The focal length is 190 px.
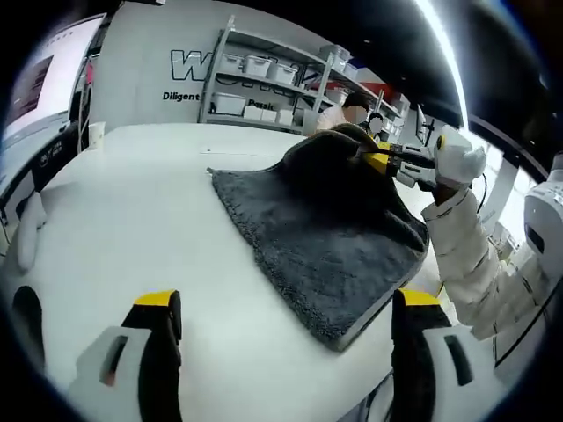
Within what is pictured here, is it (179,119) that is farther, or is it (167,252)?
(179,119)

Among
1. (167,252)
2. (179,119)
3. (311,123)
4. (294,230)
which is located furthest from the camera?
(179,119)

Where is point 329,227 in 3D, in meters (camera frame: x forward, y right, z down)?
(0.276, 0.066, 0.025)

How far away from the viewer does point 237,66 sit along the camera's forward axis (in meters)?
1.707

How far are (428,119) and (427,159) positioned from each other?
6.881m

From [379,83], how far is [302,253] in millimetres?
5250

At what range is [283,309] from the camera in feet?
0.510

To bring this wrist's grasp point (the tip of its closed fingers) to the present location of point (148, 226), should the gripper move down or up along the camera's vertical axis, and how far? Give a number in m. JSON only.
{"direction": "up", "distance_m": 0.030}

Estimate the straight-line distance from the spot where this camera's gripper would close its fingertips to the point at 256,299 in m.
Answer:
0.054

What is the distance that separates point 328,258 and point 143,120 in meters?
2.792

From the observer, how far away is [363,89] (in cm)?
271.9

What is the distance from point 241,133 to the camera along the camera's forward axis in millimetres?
830

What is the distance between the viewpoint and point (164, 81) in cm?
162.6

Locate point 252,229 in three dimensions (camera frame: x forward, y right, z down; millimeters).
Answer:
(224, -41, 24)

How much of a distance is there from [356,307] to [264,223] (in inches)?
5.98

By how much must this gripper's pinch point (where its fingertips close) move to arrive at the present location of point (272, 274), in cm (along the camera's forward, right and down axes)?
(5.4, -1.1, 1.4)

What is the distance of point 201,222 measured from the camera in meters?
0.229

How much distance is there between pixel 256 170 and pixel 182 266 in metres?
0.322

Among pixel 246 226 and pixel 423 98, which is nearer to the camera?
pixel 246 226

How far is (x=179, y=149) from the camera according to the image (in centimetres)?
45.6

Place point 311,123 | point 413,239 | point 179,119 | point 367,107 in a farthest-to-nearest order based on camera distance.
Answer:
point 179,119 → point 311,123 → point 367,107 → point 413,239

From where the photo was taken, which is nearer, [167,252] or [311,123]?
[167,252]

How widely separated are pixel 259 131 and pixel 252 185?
785 millimetres

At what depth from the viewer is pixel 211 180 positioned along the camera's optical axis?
13.36 inches

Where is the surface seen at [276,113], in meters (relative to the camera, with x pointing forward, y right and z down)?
(2.498, -0.130, -1.429)

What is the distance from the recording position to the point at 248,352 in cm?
11.1

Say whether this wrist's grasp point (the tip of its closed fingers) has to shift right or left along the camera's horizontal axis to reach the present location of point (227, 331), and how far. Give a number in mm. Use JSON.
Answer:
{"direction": "left", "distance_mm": 45}
